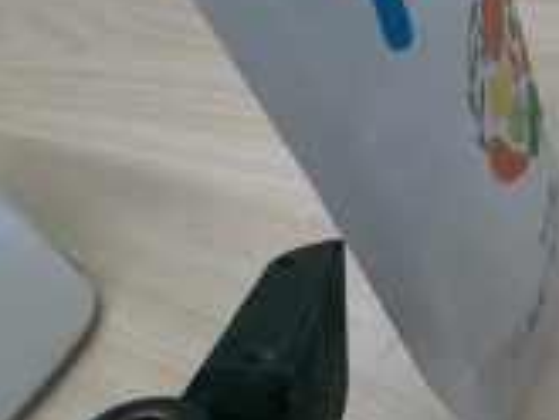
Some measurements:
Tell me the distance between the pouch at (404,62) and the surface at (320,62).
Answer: About 0.016 m.
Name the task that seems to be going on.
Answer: Probably picking up or moving a bag
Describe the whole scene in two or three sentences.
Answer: A close view looks onto a light surface with a wood-grain pattern. A whitish bag or packet with a blue mark and a patterned design in orange, yellow and green fills much of the right side, and a dark gripper finger reaches up from the bottom beside it. Part of a pale object with a rounded corner is visible at the left edge.
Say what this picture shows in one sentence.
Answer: A dark gripper finger is next to a whitish bag with colourful printing, above a light wood-grain surface with a pale rounded-corner object at the left.
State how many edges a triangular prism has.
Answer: Nine edges
